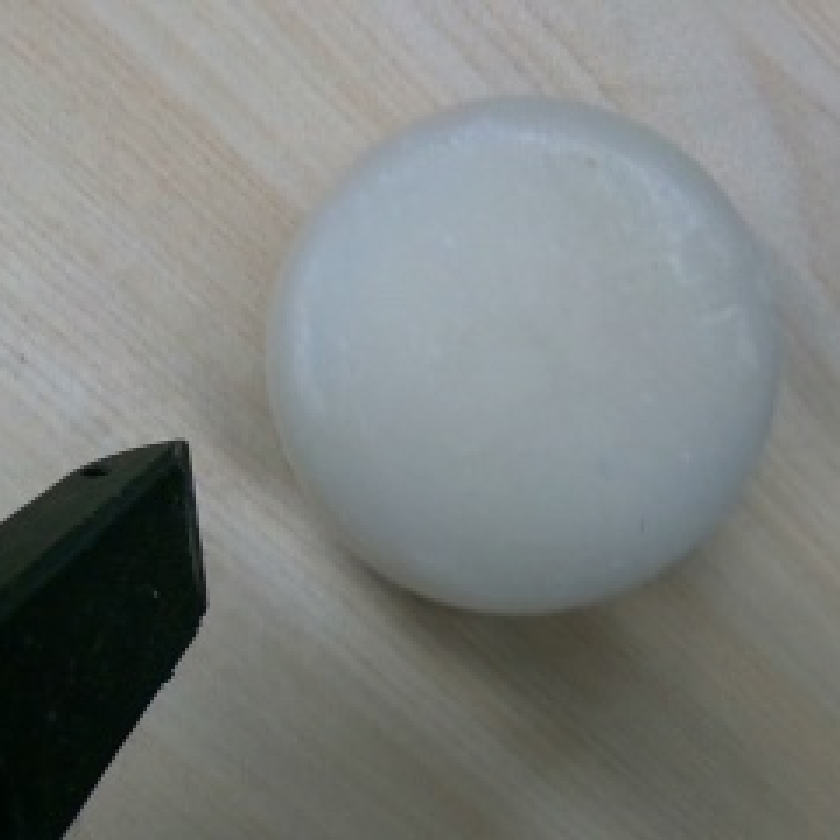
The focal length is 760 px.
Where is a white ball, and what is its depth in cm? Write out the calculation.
Pixel: (523, 341)
Edges: (311, 498), (737, 215)
Apparent size = √((737 − 311)² + (498 − 215)²) = 511 px
Physical size ≈ 6.4 cm
Depth = focal length × physical size ÷ apparent size = 760 × 6.4 ÷ 511 = 9.5 cm
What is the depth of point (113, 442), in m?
0.12
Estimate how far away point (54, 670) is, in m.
0.06
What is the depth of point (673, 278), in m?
0.09
